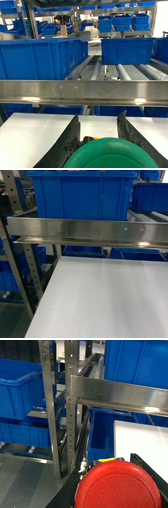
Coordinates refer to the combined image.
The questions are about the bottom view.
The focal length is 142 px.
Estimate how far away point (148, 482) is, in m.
0.065
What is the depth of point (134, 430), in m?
0.568
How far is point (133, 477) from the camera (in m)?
0.077
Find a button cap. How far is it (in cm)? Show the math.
Pixel: (118, 485)
Opposite edges: (78, 483), (155, 483)
Size in the image = 155 − 78 = 77 px
Real size ≈ 3.5 cm
Distance = focal length × real size ÷ size in the image = 142 × 3.5 ÷ 77 = 6.5 cm
